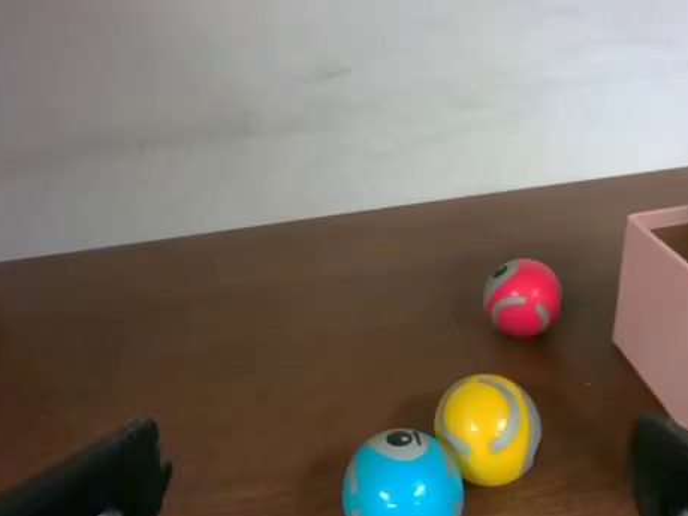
(1) In gripper-forward terms, how far away is the red ball at <524, 290> from the tips?
[a] 44.8cm
[b] 23.7cm
Solution: b
(2) The yellow ball at <486, 413>: how far in front of the fingers, along the direction the hand points?
[a] 6.0cm
[b] 12.2cm
Solution: b
